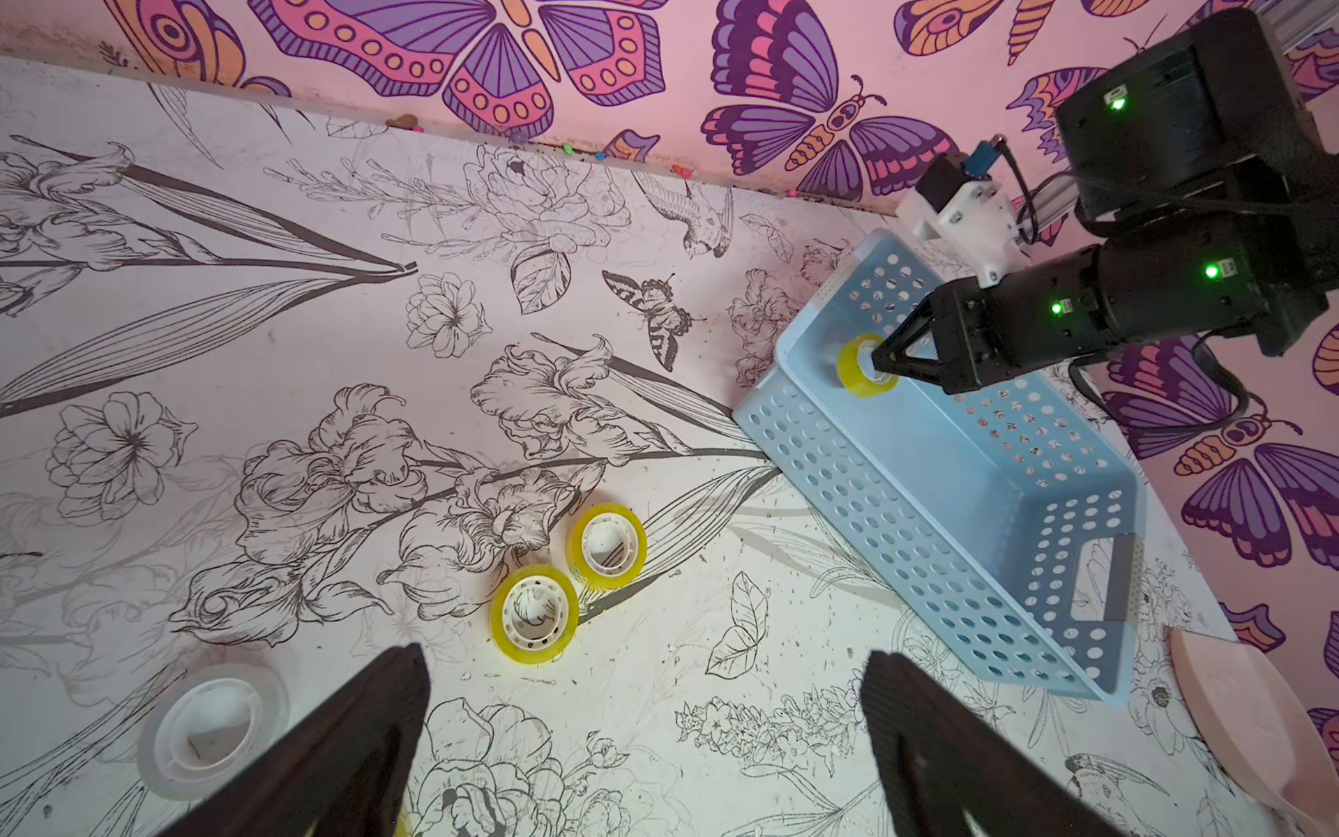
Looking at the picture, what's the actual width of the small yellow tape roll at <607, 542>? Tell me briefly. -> Close to 4.7cm.
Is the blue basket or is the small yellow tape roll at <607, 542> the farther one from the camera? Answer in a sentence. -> It's the blue basket.
